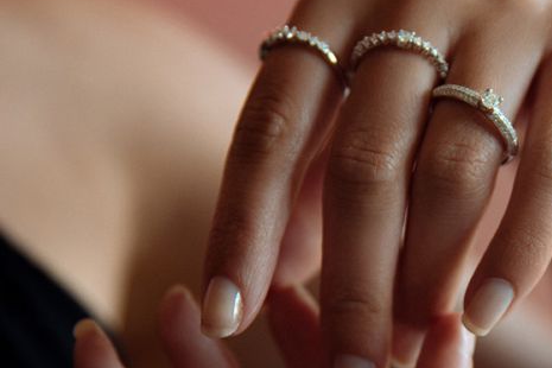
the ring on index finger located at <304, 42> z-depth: 34.3 cm
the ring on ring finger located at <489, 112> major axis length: 1.9 cm
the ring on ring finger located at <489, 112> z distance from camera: 32.8 cm
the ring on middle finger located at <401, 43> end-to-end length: 1.8 cm
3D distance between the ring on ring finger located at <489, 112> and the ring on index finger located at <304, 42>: 4.3 cm
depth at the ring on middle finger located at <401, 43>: 33.6 cm
